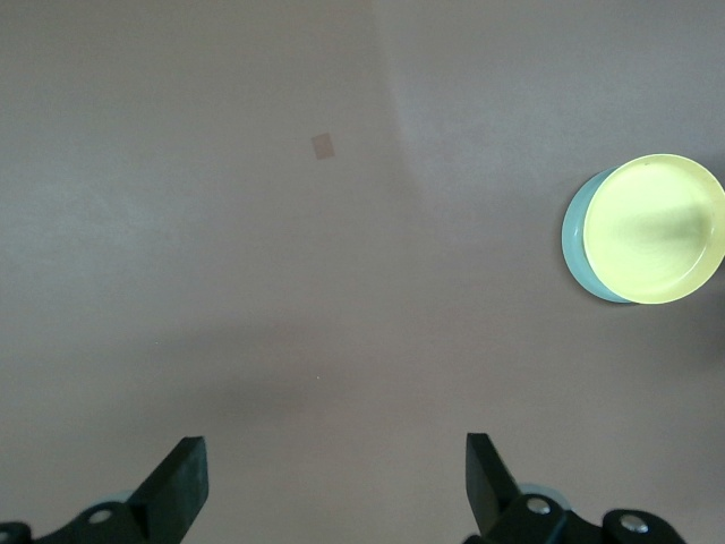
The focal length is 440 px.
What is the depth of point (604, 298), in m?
0.58
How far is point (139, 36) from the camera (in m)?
0.54
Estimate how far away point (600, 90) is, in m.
0.55
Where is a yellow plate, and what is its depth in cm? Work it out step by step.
Position in the image: (655, 214)
Endpoints: (654, 155), (654, 303)
Size in pixels = 303 - 155 = 148 px
Physical size: about 18.2 cm
Distance = focal length * physical size / size in pixels = 440 * 18.2 / 148 = 54.1 cm
